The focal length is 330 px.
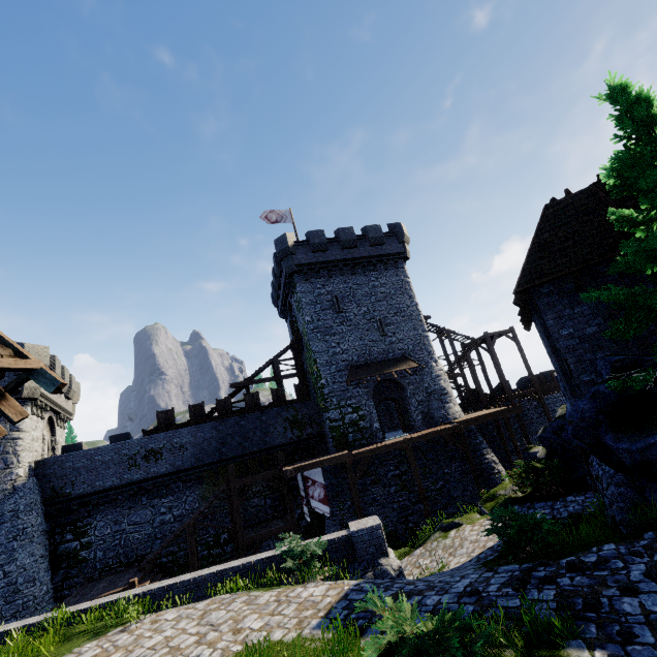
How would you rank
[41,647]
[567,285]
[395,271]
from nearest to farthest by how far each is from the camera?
1. [41,647]
2. [567,285]
3. [395,271]

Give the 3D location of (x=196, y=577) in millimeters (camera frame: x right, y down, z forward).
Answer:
(-3981, 7547, 9991)

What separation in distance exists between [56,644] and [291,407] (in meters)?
17.5

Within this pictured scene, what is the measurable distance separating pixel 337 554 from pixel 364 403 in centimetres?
1405

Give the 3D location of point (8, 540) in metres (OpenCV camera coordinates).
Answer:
(-16.22, 10.77, 16.76)

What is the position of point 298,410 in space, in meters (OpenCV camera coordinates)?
(-2.28, 6.18, 24.91)

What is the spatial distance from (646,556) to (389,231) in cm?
2660

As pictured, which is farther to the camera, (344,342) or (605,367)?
(344,342)

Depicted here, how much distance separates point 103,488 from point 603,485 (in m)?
24.4

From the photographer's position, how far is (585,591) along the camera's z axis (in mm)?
4933

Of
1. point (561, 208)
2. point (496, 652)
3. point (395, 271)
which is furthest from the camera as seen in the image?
point (395, 271)

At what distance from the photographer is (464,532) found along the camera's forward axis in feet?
44.3

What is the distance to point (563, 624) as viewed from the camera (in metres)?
4.12

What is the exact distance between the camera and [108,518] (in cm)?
2010

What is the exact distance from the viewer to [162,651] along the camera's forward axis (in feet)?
20.2

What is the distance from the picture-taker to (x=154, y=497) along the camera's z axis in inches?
830

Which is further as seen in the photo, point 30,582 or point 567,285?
point 30,582

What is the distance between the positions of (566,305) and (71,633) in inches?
632

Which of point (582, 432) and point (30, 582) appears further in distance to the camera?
point (30, 582)

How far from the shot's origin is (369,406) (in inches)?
943

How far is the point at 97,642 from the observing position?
7220mm

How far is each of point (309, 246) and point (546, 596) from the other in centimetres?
2494

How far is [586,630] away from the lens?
13.6ft
